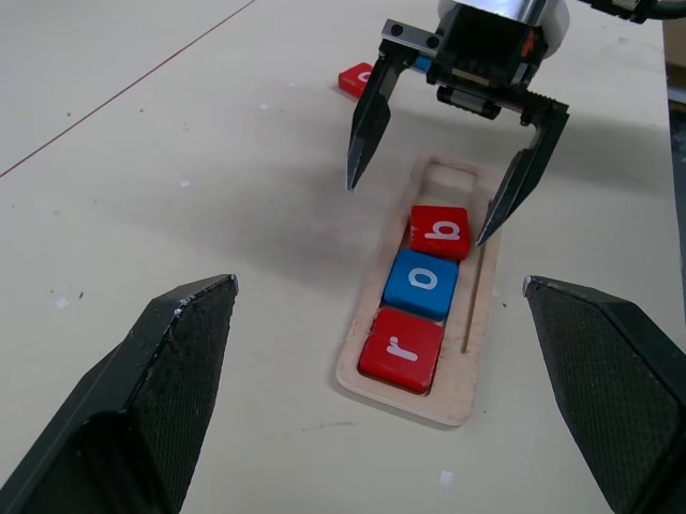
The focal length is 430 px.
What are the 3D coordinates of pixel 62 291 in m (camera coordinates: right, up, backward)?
(-0.120, -0.014, -0.180)

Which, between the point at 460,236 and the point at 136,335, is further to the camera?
the point at 460,236

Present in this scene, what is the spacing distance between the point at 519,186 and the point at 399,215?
0.201ft

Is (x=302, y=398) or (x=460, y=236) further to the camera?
(x=460, y=236)

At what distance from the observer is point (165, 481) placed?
2.56 inches

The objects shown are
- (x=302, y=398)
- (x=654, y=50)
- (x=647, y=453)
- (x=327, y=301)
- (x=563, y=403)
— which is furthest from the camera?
(x=654, y=50)

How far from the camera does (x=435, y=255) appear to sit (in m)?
0.207

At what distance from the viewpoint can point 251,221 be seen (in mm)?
214

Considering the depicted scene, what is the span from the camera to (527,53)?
0.582 ft

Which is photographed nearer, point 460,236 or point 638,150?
point 460,236

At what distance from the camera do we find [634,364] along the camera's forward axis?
6.5cm

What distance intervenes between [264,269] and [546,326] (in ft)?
0.438

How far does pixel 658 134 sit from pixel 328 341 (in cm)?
29.5

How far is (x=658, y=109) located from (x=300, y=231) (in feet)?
1.007

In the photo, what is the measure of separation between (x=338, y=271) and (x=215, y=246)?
60 mm

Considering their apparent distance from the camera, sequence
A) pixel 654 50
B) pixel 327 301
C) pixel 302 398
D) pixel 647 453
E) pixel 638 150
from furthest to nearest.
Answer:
1. pixel 654 50
2. pixel 638 150
3. pixel 327 301
4. pixel 302 398
5. pixel 647 453

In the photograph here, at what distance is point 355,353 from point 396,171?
0.120 metres

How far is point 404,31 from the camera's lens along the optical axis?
0.191 m

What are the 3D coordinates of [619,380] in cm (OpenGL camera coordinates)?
(4.6, -2.0, -6.9)

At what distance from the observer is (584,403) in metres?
0.078

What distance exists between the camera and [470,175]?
24.9 cm

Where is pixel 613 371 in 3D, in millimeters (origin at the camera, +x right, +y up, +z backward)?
(46, -19, -70)

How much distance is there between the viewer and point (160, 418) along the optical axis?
0.063m
